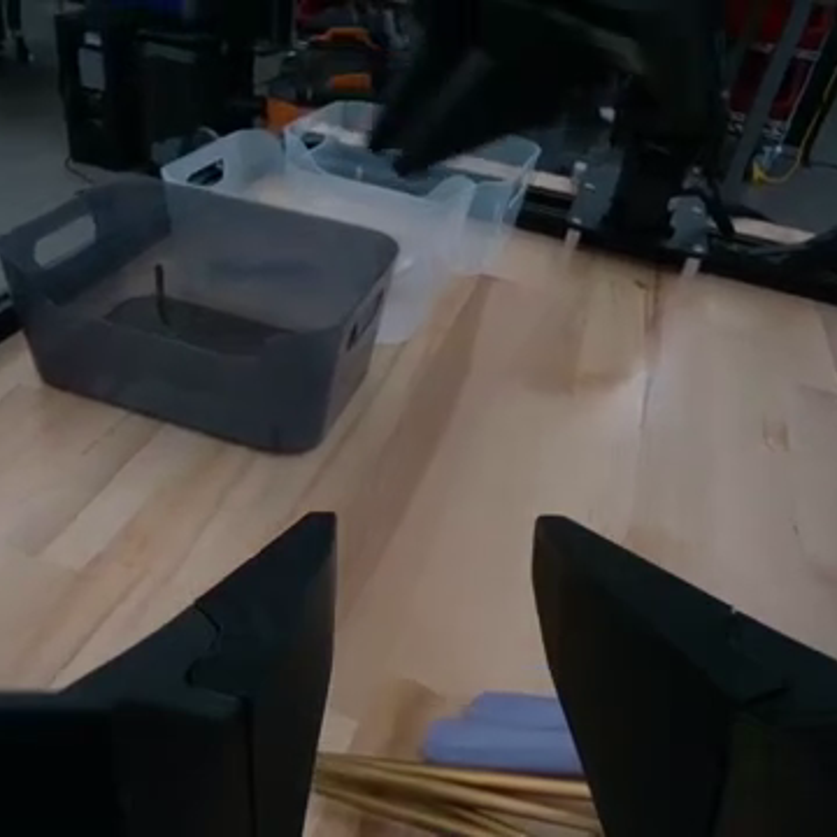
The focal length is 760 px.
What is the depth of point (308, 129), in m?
0.67
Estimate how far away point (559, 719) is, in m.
0.29
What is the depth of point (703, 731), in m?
0.06
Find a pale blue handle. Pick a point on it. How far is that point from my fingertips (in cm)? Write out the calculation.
Where the fingertips would meet: pixel (446, 556), depth ~ 11.0 cm
Pale blue handle: pixel (510, 733), depth ~ 28.7 cm
Forward = object depth - fingertip depth = 28.7 - 11.0 = 17.7 cm
Right of the fingertips ~ 4.1 cm
Down from the fingertips ~ 9.9 cm
Distance = sqrt(forward**2 + right**2 + down**2) = sqrt(17.7**2 + 4.1**2 + 9.9**2) = 20.7 cm
